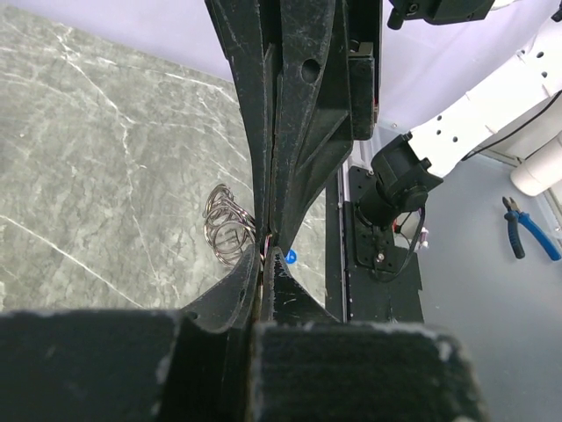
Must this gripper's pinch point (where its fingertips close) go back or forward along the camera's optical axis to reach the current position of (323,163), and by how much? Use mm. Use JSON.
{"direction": "forward", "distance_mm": 30}

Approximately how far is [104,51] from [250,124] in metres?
0.583

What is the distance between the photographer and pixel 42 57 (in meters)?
0.532

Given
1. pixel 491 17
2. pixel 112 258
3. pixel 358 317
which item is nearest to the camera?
pixel 112 258

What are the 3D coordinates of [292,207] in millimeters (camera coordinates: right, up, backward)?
(6, 2, -154)

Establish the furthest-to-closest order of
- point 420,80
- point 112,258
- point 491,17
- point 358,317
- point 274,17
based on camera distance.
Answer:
point 420,80, point 491,17, point 358,317, point 112,258, point 274,17

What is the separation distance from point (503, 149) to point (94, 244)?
0.949 meters

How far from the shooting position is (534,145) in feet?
2.872

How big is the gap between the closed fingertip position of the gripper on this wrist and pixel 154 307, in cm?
27.9

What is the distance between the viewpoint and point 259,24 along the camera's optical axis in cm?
12.9

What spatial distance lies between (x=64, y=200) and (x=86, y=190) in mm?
28

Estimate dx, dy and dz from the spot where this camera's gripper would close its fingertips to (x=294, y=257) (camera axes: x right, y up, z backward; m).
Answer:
(0.026, -0.043, -0.325)

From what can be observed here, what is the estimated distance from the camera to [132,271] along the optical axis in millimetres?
393

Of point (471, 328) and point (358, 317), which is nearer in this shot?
point (358, 317)

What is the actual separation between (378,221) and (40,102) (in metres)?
0.524

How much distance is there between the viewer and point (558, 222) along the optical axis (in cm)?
75.8

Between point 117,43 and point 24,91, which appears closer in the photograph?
point 24,91

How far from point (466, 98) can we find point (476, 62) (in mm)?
320

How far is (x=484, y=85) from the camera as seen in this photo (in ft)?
1.287

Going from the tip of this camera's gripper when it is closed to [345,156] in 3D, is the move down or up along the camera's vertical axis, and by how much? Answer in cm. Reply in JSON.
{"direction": "up", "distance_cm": 4.7}

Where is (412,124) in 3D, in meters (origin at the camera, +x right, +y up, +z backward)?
(0.297, 0.199, -0.767)

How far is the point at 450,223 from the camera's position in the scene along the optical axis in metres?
0.628

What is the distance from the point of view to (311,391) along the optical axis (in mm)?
29

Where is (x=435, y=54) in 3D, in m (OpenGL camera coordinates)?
(0.292, 0.298, -0.638)

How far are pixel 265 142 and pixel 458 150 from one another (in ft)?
1.165

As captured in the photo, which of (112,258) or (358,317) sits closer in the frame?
(112,258)

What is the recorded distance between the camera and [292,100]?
0.443 ft
